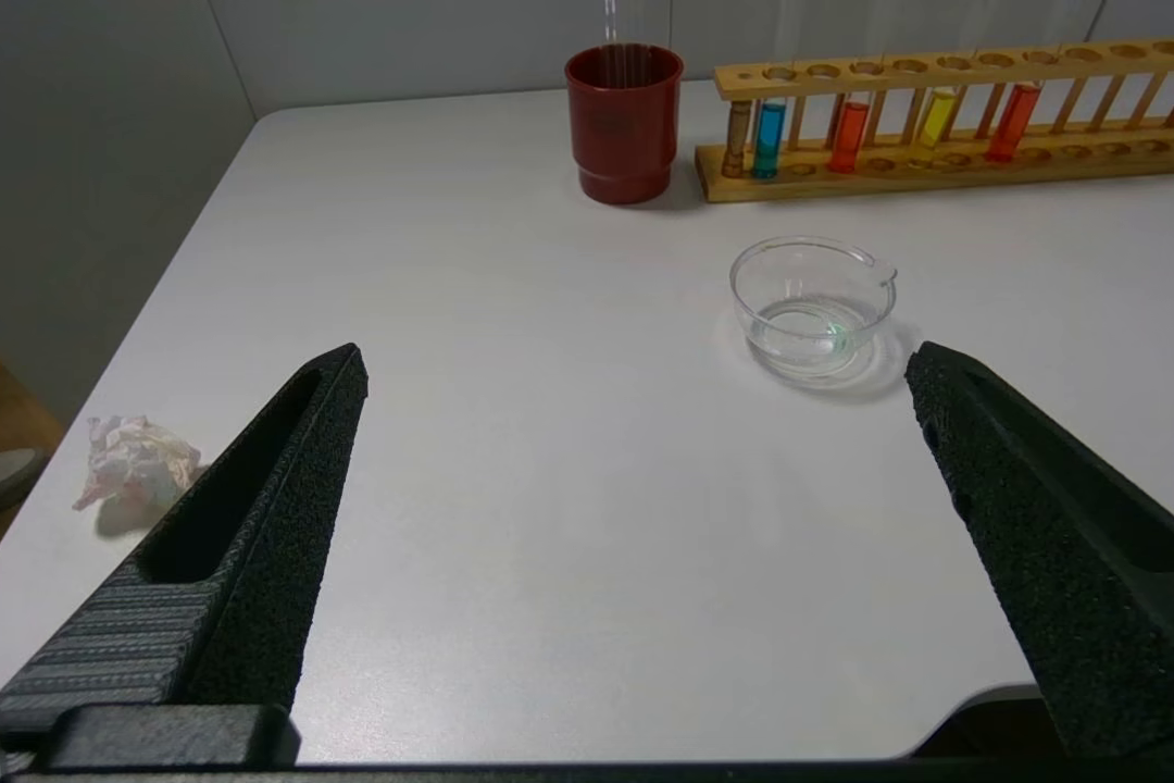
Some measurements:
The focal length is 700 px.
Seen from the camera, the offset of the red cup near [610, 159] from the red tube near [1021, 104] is 27.9 centimeters left, 3.3 centimeters down and 1.6 centimeters forward.
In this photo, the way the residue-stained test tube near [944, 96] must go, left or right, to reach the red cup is left.
